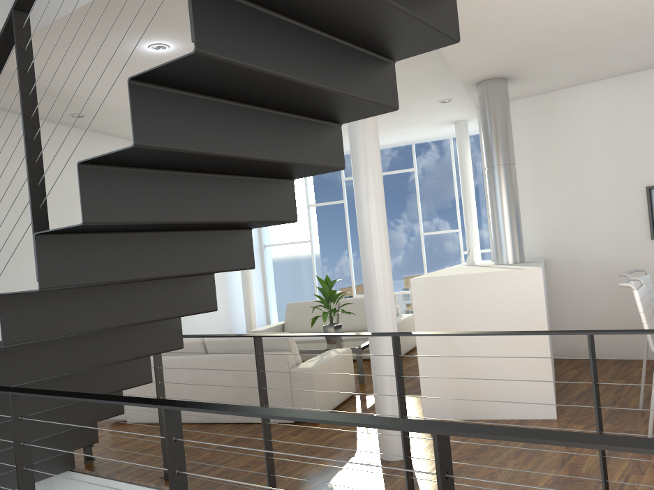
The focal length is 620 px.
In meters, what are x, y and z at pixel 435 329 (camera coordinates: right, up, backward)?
(0.64, -0.49, -3.62)

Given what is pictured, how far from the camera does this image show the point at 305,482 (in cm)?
281

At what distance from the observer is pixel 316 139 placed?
7.04ft

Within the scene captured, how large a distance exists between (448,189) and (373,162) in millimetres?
5166

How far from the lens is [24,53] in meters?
1.85

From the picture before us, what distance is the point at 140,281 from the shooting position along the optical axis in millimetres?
2389

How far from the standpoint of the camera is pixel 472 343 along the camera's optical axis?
11.6ft

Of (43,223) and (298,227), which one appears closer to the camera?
(43,223)

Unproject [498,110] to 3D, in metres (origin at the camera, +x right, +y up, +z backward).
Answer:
(1.25, 0.97, -4.48)

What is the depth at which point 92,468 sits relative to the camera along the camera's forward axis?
335 cm

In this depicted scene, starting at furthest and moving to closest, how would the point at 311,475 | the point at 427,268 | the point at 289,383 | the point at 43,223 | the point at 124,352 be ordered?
the point at 427,268 > the point at 289,383 > the point at 311,475 > the point at 124,352 > the point at 43,223

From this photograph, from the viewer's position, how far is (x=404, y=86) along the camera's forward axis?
526cm

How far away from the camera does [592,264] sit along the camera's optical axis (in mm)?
4936

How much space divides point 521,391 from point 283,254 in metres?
5.66

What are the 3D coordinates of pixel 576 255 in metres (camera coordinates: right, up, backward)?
(2.03, -0.08, -5.00)

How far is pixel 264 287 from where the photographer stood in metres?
8.86

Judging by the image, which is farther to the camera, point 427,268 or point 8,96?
point 427,268

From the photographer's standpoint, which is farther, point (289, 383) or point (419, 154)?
point (419, 154)

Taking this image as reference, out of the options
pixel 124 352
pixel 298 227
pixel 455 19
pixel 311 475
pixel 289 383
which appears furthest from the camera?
pixel 298 227

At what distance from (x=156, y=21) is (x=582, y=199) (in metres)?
3.47

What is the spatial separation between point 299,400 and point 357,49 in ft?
8.18

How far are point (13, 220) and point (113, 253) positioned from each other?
3356 mm

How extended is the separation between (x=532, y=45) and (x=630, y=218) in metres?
1.76
